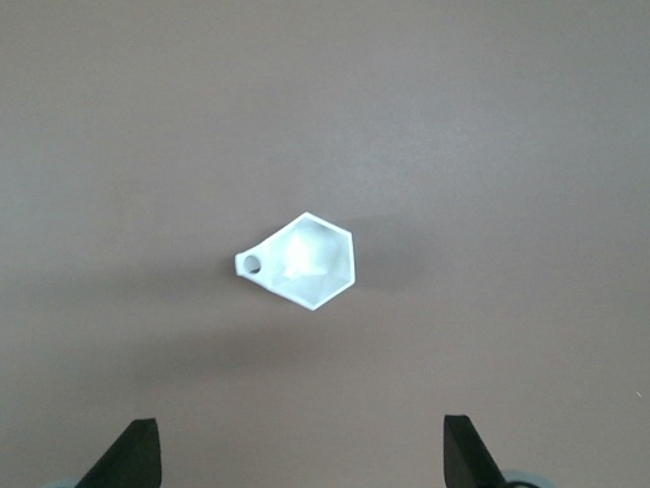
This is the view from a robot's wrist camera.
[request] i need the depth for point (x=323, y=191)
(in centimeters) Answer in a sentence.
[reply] The estimated depth of point (x=323, y=191) from the camera is 52 cm.
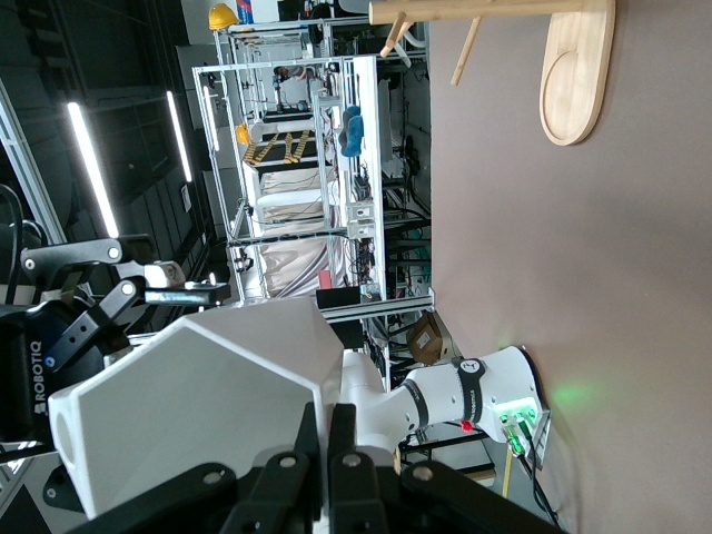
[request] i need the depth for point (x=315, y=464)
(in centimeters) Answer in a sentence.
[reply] The estimated depth of point (x=315, y=464) from the camera is 13 cm.
